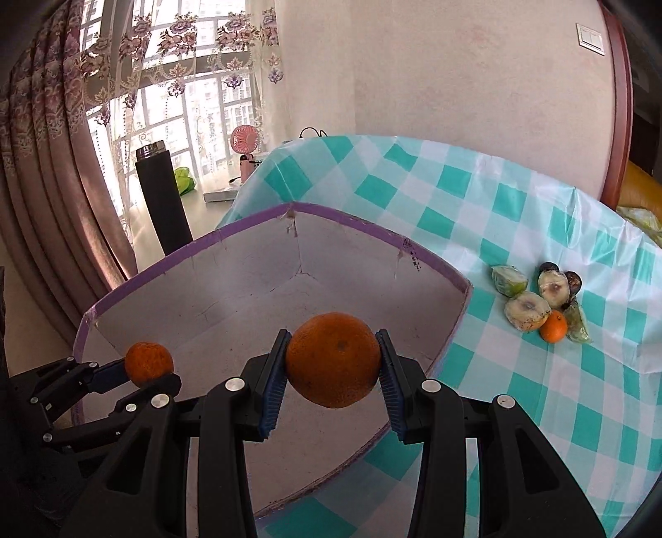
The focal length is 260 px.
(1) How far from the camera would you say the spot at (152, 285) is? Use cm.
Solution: 23.5 centimetres
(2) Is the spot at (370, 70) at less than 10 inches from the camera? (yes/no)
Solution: no
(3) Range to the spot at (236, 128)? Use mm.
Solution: 594 millimetres
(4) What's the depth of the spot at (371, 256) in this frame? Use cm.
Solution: 27.4 centimetres
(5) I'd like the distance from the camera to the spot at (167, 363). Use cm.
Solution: 14.0 centimetres
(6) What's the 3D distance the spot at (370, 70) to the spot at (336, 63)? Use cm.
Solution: 11.4 centimetres
